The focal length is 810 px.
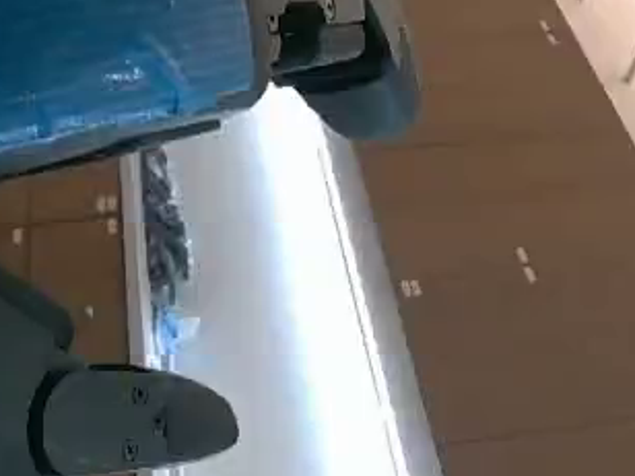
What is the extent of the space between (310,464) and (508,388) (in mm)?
560

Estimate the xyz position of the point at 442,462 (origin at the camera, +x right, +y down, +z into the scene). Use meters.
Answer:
(0.274, 0.496, 1.765)

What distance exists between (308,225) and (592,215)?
876mm

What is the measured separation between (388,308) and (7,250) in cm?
104.3

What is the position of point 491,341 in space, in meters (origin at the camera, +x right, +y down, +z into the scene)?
(0.418, 0.250, 1.960)

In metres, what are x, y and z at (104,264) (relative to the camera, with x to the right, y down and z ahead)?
(-0.582, 0.074, 2.180)

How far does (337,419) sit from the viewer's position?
2172mm

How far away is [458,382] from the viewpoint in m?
1.89

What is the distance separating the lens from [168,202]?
2.63 metres

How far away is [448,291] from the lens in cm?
204.9

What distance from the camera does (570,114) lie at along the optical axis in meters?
2.44

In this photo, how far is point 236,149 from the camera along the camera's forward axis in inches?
111.93

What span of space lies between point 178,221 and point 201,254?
0.15 meters

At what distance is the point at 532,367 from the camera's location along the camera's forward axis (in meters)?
1.91

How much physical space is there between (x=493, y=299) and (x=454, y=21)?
108.2 centimetres

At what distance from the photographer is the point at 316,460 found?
2.09 metres

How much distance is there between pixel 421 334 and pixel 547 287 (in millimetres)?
352

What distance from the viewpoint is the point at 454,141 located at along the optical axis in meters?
2.37
